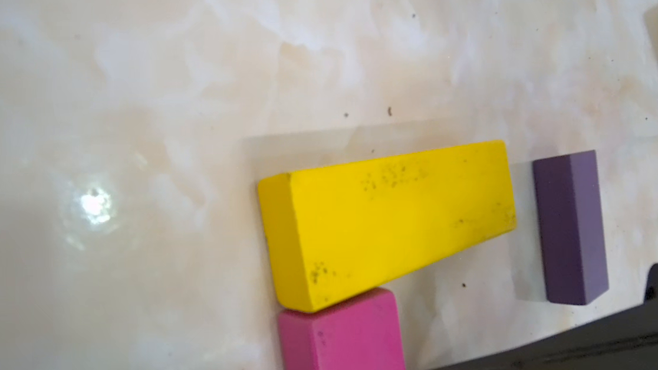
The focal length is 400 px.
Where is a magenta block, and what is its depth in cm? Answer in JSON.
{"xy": [343, 355], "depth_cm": 9.0}
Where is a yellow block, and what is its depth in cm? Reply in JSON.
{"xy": [359, 222], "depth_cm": 9.3}
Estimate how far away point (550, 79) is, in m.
0.187
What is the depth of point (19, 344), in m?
0.069
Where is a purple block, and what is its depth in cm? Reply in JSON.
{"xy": [567, 190], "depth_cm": 16.5}
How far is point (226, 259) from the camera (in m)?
0.091
